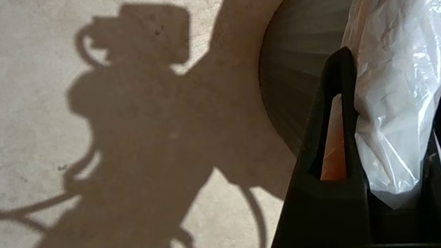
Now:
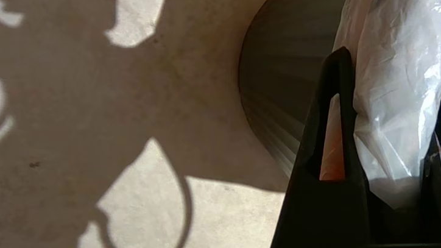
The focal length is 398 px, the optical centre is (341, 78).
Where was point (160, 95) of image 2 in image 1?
[170, 87]
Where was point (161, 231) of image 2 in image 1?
[192, 220]
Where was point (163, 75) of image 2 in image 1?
[170, 67]
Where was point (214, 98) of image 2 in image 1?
[224, 84]
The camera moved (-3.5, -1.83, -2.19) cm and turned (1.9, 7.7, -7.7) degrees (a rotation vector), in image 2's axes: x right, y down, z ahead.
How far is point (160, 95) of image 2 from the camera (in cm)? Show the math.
In image 1: (170, 87)
Lens distortion: small
Without the rotation = (170, 87) rotated by (-1.9, -7.7, 7.7) degrees = (102, 73)
Disparity in x = 102 − 160 = -58 px
Pixels from centre = 102 − 341 = -239 px
Depth = (focal length × move right − pixels from centre × move ahead) / disparity = (398 × (-3.5) − (-239) × (-2.19)) / (-58) = (-1393 − 523.41) / (-58) = -1916.41 / (-58) = 33.0 cm
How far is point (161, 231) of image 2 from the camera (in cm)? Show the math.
In image 1: (192, 220)
Lens distortion: small
Without the rotation = (192, 220) rotated by (-1.9, -7.7, 7.7) degrees = (105, 218)
Disparity in x = 105 − 161 = -56 px
Pixels from centre = 105 − 341 = -236 px
Depth = (focal length × move right − pixels from centre × move ahead) / disparity = (398 × (-3.5) − (-236) × (-2.19)) / (-56) = (-1393 − 516.84) / (-56) = -1909.84 / (-56) = 34.1 cm
